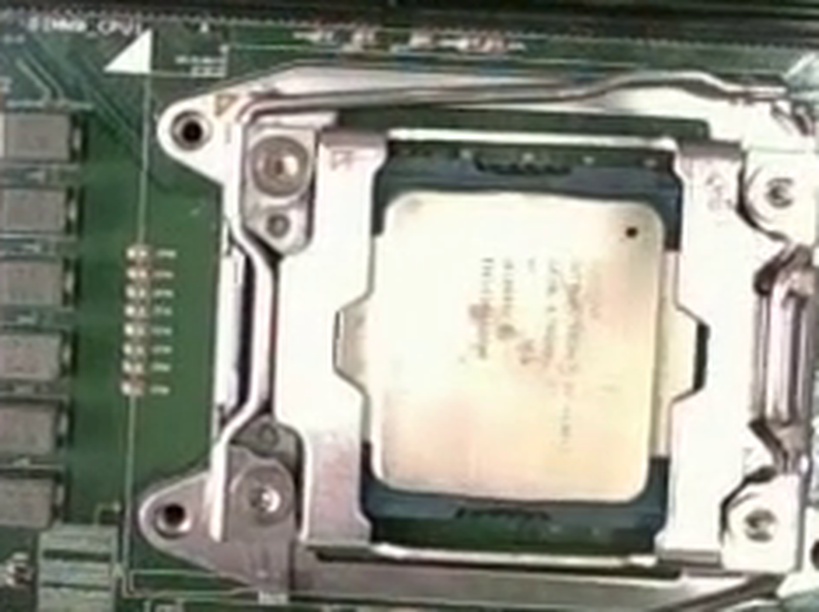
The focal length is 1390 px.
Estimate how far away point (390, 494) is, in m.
0.194
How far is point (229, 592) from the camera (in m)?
0.200
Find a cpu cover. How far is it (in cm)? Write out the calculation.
Pixel: (278, 386)
Edge pixels: (502, 605), (526, 81)
Size in the image = sqrt((526 - 502)^2 + (605 - 81)^2) = 525 px
Real size ≈ 7.5 cm
Depth = focal length * real size / size in the image = 1390 * 7.5 / 525 = 19.9 cm
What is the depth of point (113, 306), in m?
0.200
